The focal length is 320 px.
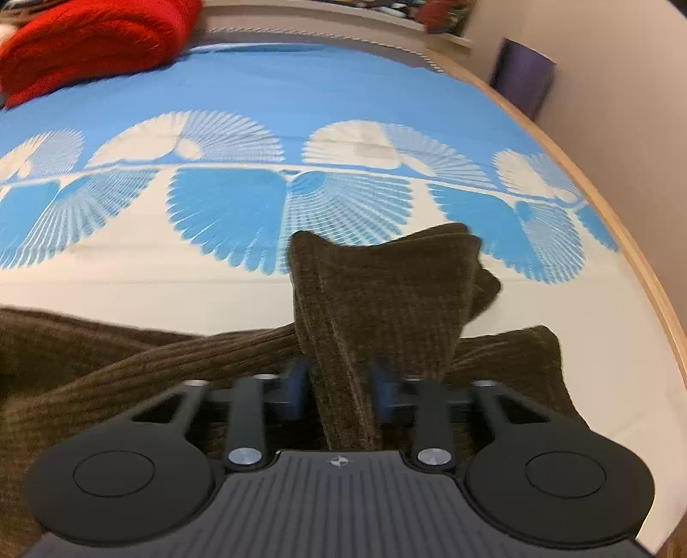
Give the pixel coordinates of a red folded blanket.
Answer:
(95, 43)

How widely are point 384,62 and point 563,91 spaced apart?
65.5cm

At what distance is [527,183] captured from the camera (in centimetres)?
45.6

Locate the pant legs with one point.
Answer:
(378, 292)

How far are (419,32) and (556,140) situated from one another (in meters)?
0.664

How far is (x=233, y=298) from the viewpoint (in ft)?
0.797

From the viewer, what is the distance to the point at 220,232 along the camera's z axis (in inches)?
11.11

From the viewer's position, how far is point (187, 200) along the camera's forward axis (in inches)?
11.91

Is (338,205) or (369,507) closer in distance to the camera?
(369,507)

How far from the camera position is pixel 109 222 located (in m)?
0.270

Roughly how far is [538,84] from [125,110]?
1.219m

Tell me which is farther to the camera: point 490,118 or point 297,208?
point 490,118

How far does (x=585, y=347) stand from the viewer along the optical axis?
26.5cm

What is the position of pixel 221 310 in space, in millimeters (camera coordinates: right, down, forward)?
(-89, 19, 234)

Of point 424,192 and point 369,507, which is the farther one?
point 424,192

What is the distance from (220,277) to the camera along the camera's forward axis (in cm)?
25.2

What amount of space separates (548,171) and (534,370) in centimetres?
49.6

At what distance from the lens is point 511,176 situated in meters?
0.456

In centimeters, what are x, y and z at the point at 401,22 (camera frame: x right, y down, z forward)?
(24.7, -101.7, 90.4)
